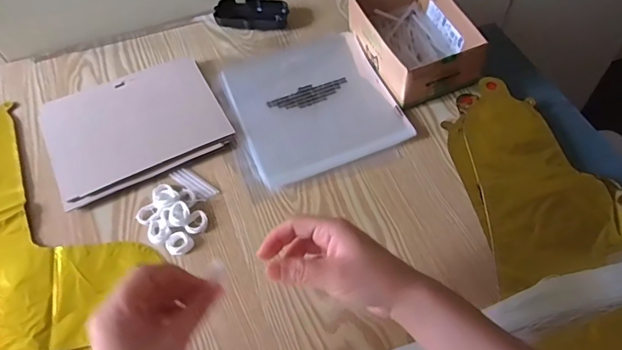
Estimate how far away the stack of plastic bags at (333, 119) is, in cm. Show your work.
Opposite edges: (250, 155), (396, 101)
Actual size ≈ 21.4 cm
Size in pixels = √((396 − 250)² + (155 − 101)²) = 156 px
Focal length ≈ 440 px
Distance from the camera = focal length × actual size ÷ size in pixels = 440 × 21.4 ÷ 156 = 60.4 cm
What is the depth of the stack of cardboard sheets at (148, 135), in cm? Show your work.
Opposite edges: (50, 160), (212, 92)
Actual size ≈ 23.0 cm
Size in pixels = √((212 − 50)² + (160 − 92)²) = 176 px
Distance from the camera = focal length × actual size ÷ size in pixels = 440 × 23.0 ÷ 176 = 57.5 cm
